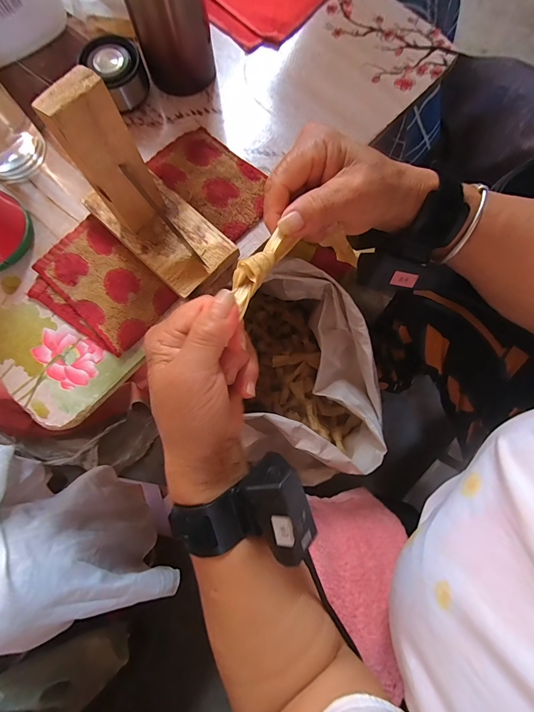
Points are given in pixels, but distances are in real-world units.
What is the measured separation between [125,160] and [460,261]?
0.927 feet

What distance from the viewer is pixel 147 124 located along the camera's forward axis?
0.367 meters

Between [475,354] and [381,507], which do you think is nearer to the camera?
[475,354]

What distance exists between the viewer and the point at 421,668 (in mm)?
199

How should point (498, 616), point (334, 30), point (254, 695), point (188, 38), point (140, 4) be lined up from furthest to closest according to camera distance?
point (334, 30)
point (188, 38)
point (140, 4)
point (254, 695)
point (498, 616)

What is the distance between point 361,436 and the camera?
50.3 centimetres

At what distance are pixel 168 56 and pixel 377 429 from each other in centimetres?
48.7

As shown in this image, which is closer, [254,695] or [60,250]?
[254,695]

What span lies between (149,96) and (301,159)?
26.9cm

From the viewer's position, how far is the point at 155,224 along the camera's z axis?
1.051ft

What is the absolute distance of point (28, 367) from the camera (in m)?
0.321

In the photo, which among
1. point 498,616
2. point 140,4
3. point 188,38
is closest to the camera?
point 498,616

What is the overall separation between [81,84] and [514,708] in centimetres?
39.9

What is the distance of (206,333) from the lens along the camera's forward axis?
189mm

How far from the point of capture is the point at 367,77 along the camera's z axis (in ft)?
1.233

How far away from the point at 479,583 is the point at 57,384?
35.7cm

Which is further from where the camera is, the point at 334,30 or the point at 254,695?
the point at 334,30

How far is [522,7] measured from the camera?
0.975m

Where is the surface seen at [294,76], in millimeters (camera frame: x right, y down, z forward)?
(31, -312, 377)

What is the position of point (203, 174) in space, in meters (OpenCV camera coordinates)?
(-0.065, -0.188, 0.349)

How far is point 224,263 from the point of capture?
32.2 centimetres

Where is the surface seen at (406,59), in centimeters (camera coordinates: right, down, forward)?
(15.8, -33.4, 38.1)

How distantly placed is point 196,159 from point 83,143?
14.5cm
